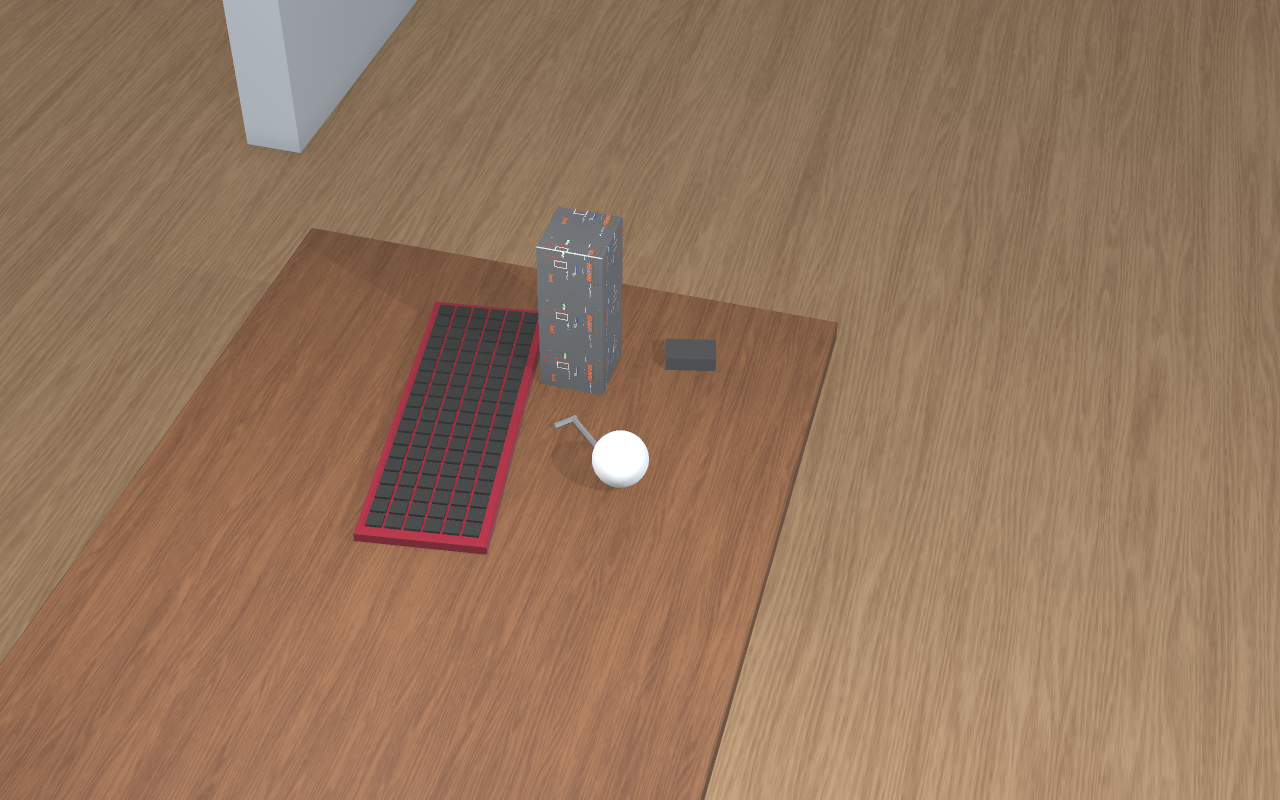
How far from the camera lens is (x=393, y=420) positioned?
1.688 m

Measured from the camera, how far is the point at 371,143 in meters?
3.194

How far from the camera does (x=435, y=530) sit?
156.9cm

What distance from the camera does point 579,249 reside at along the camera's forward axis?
1628mm

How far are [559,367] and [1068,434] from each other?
1168mm

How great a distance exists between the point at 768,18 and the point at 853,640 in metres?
1.739

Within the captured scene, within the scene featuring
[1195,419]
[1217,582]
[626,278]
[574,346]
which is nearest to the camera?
[574,346]

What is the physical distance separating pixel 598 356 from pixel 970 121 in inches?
70.95

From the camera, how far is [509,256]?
9.618 feet

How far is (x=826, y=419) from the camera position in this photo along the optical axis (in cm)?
262.5

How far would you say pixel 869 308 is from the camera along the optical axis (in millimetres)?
2836

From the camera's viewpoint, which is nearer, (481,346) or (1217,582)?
(481,346)

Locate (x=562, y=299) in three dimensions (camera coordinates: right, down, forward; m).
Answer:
(-0.079, -0.102, 1.666)

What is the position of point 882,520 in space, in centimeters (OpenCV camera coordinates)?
(36.4, 18.1, 246.1)

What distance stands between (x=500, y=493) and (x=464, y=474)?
4.3cm

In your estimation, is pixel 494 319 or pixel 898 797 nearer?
pixel 494 319

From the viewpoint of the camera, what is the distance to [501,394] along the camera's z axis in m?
1.719
